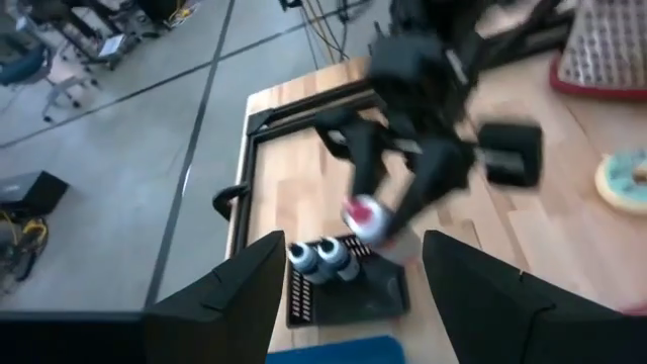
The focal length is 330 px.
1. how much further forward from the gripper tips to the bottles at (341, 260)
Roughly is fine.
About 25 cm along the axis.
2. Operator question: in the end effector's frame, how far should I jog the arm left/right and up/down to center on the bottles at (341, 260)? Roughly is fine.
You'd move 1 cm to the right and 17 cm down.
